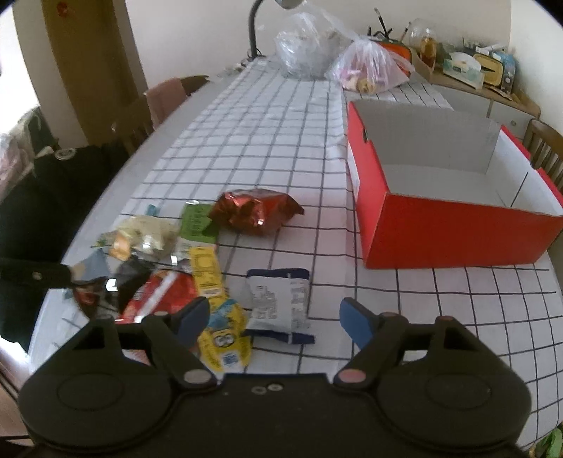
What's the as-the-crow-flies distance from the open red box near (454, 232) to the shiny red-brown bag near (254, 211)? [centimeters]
20.2 cm
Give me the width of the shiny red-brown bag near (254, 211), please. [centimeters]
5.4 cm
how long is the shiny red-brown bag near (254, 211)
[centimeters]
9.5 cm
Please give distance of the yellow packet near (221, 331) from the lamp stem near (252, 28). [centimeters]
102.2 cm
